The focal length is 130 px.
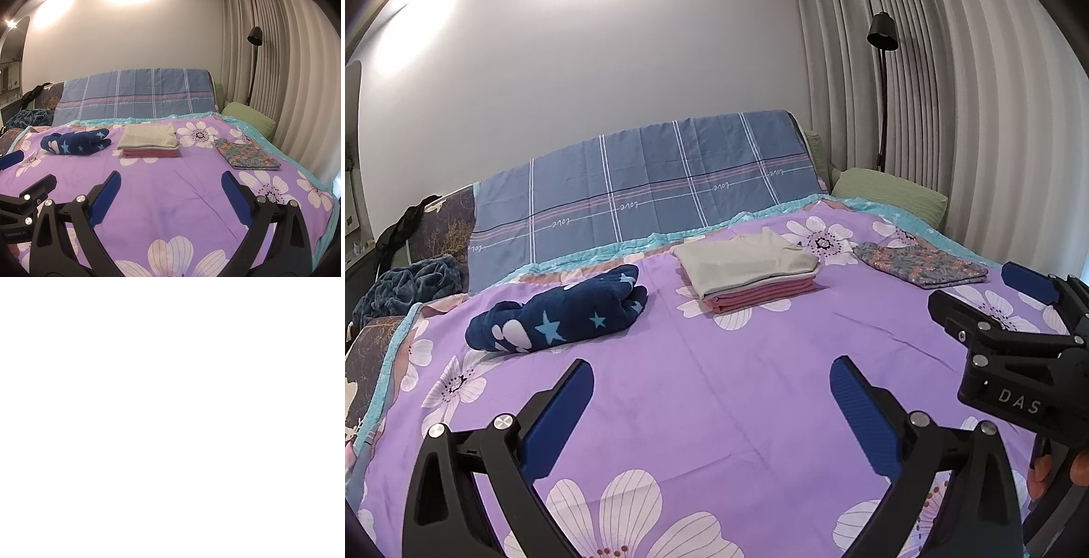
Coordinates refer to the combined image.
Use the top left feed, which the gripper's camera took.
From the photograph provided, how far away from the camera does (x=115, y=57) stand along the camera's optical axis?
1.06m

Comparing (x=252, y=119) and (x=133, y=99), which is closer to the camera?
(x=252, y=119)

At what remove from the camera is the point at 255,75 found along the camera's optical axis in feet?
3.09

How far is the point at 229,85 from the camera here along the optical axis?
4.422 ft

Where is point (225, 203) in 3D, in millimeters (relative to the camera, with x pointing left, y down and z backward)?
(-131, 164, -264)

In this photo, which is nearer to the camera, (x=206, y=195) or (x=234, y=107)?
(x=206, y=195)

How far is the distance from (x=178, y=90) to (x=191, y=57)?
0.51 meters

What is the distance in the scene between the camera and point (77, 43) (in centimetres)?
86.7

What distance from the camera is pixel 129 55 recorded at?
1.10 metres

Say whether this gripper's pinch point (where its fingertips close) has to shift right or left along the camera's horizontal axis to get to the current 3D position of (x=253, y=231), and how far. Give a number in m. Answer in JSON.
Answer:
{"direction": "right", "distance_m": 0.039}

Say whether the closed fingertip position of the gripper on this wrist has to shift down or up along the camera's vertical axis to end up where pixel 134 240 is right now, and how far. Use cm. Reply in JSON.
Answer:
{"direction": "down", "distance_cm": 17.4}

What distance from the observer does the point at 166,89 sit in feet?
3.67

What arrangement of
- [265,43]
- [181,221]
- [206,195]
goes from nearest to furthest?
[181,221] < [206,195] < [265,43]

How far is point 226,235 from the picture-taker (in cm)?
19.5

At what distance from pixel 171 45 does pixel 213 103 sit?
0.77m

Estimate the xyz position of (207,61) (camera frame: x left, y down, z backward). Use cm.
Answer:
(-42.5, -87.3, -131.9)

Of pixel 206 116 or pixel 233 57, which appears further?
pixel 233 57

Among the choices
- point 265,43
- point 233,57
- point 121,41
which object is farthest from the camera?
point 233,57

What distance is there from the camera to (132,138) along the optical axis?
0.48 m

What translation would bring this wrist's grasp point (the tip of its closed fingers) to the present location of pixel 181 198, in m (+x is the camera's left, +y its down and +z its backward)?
(-0.024, 0.117, -0.161)

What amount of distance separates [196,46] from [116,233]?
64.43 inches

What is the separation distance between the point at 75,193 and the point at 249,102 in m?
1.41

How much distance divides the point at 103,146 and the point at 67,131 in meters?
0.40

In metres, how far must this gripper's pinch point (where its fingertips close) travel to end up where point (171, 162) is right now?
0.30

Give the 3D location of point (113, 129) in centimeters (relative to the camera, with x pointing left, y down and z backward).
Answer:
(36.4, -3.5, -77.9)

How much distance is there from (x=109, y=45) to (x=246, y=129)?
4.732ft

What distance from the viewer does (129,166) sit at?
0.39 meters
